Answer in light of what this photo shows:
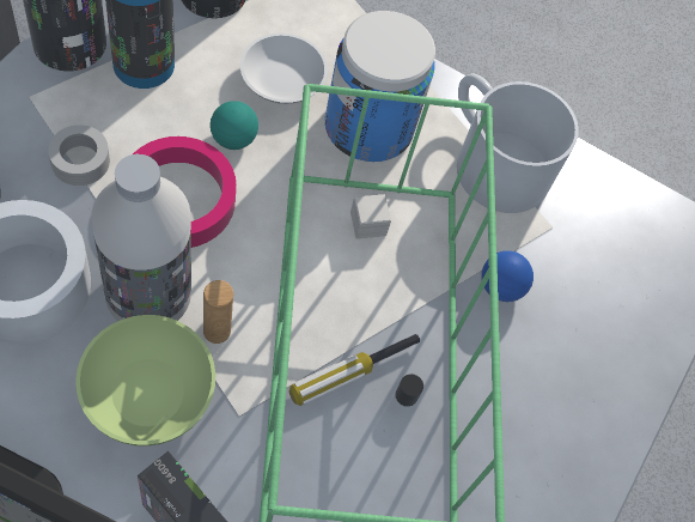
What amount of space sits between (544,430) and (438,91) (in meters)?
0.338

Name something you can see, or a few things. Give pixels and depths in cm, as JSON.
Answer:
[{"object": "jar", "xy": [382, 67], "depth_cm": 80.9}, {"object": "bowl", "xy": [282, 67], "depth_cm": 93.9}]

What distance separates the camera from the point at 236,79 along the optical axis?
0.930 meters

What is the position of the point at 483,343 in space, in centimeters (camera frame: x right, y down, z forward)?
(9.6, 5.8, 71.6)

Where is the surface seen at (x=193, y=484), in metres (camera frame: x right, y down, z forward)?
(-0.103, 0.149, 0.670)

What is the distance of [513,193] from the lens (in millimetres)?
870

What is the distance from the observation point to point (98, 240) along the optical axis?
0.695 meters

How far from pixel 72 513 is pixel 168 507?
1.087 feet

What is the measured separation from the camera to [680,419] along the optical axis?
1.749m

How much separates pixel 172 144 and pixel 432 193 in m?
0.232

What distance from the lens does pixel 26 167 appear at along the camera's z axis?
0.858m

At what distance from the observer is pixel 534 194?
34.54 inches

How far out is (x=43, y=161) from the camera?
2.831 feet

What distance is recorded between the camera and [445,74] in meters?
0.966

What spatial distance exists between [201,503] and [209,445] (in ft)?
0.332
